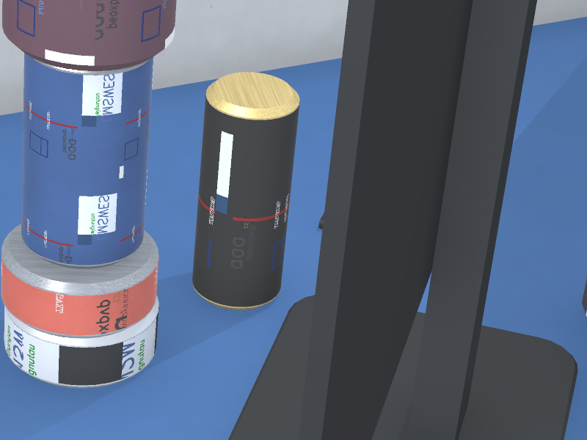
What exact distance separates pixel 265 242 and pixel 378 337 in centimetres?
32.2

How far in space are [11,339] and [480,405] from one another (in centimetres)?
25.9

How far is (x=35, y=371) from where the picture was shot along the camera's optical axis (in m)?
1.00

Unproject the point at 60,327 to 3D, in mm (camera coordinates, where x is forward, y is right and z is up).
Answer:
(976, -123, -57)

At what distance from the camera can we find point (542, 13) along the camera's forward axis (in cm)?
147.3

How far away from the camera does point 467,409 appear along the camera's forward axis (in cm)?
100.4

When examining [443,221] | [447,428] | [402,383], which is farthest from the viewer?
[402,383]

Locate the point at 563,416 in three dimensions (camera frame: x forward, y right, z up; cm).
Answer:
(100.6, 14.7, -10.7)

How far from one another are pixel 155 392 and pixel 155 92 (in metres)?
0.36

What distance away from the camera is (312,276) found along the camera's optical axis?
112.4 cm

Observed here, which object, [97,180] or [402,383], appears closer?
[97,180]

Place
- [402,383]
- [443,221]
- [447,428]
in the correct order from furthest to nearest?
[402,383]
[447,428]
[443,221]

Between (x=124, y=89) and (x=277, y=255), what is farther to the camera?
(x=277, y=255)

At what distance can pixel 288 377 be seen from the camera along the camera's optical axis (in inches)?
39.95

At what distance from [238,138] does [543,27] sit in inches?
20.37

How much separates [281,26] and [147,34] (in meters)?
0.45

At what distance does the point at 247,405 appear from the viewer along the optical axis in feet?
3.25

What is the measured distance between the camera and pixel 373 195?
637 millimetres

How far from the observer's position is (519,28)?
0.83 meters

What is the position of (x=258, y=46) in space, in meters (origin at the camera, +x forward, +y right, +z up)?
(1.347, -0.025, 0.127)

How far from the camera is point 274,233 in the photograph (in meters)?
1.06

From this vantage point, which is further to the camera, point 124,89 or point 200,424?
point 200,424

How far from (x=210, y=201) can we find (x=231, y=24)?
0.30 m
